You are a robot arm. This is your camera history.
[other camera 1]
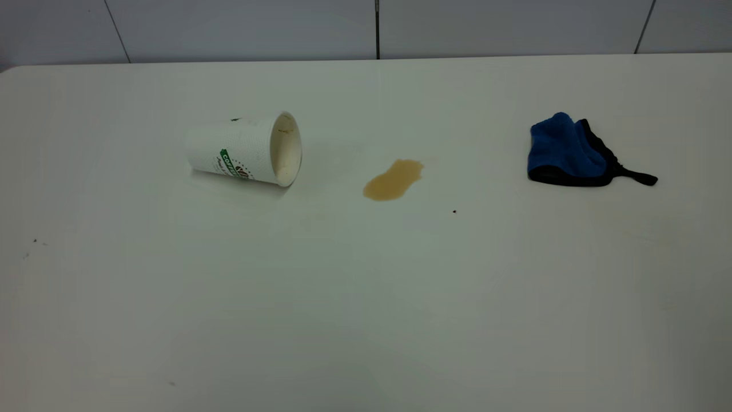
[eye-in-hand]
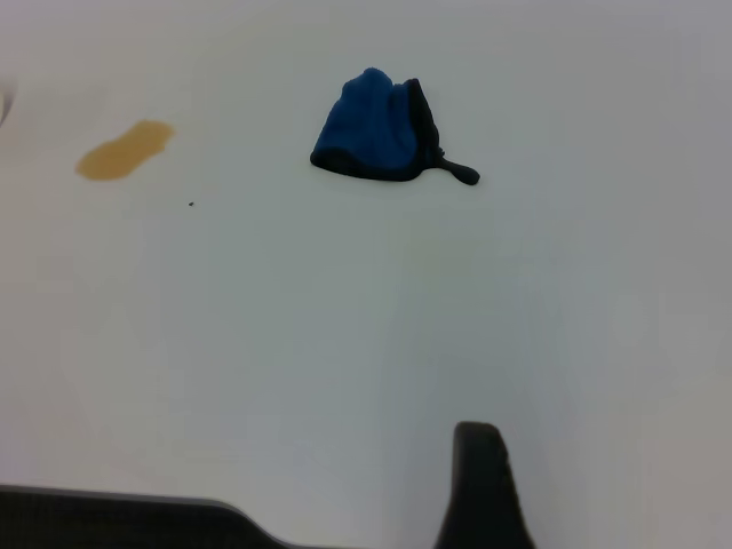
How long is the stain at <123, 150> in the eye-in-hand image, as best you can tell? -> Around 9.0 centimeters long.
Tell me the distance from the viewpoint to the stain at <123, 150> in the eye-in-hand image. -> Around 63.3 centimeters.
